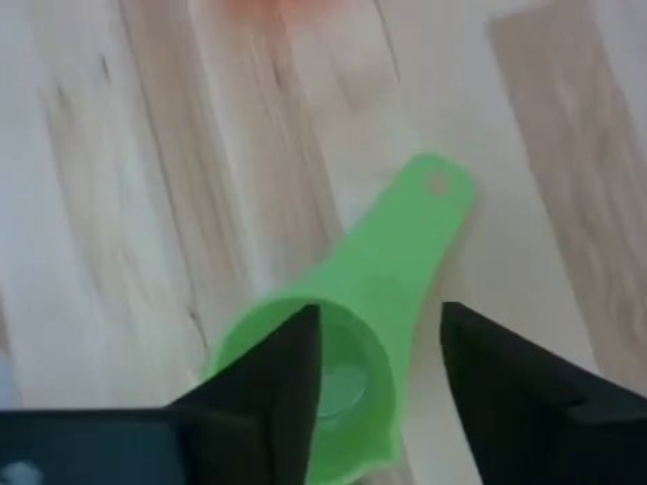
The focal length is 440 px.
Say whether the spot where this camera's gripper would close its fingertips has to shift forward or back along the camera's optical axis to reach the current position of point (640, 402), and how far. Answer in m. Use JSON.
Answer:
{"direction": "back", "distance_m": 0.051}

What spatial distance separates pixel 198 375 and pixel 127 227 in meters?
0.08

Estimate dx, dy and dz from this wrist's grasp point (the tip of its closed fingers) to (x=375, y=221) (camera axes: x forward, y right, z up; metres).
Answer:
(0.051, 0.005, 0.028)

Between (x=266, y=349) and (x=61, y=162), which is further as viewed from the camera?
(x=61, y=162)

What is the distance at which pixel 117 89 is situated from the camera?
0.725ft

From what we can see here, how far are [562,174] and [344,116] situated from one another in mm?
99

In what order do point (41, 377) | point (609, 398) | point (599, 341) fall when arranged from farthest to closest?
point (41, 377) → point (599, 341) → point (609, 398)

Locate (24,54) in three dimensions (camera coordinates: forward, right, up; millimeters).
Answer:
(232, -155, 98)

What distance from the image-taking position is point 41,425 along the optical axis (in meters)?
0.04

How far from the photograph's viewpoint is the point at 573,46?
0.19 m

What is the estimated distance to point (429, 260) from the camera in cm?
15.4

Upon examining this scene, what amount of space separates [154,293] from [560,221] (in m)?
0.18

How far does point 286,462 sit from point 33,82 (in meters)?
0.24

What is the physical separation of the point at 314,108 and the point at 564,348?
15.1 cm

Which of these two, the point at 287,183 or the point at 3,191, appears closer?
the point at 287,183

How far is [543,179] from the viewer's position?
7.27 inches

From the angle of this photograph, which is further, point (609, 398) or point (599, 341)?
point (599, 341)

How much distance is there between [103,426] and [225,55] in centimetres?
20.9

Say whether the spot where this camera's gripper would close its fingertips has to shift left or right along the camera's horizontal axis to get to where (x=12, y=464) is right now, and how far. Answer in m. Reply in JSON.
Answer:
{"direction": "left", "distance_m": 0.040}

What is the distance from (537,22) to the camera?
19.1 cm

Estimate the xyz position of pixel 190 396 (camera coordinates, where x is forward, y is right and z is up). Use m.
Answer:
(0.063, -0.019, -0.022)

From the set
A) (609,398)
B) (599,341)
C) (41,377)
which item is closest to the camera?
(609,398)

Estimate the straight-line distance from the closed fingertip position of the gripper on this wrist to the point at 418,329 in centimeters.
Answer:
8.5

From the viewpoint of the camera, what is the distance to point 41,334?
0.707ft

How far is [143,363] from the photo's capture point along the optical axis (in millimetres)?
206

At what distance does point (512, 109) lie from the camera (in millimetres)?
189

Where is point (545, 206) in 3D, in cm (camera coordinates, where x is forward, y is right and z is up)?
(18.4, 9.5, 1.5)
